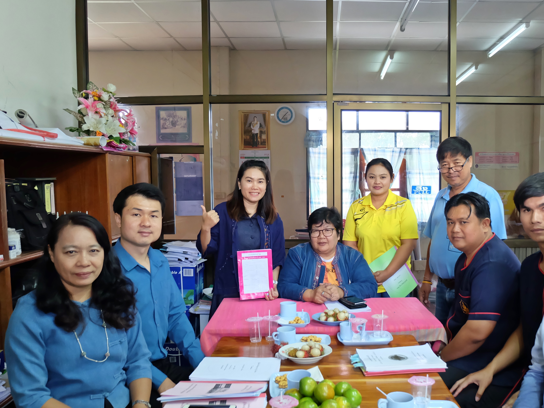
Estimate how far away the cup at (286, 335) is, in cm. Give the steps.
Edges: (273, 334), (295, 334)
Physical size ~ 9.4 cm
Size in the image = 295 - 273 = 22 px
Focal length ~ 530 px
Depth = focal length * physical size / size in the image = 530 * 9.4 / 22 = 226.5 cm
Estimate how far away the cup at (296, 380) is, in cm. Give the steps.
Edges: (287, 375), (310, 375)
Physical size ~ 7.7 cm
Size in the image = 310 - 287 = 23 px
Depth = focal length * physical size / size in the image = 530 * 7.7 / 23 = 177.4 cm
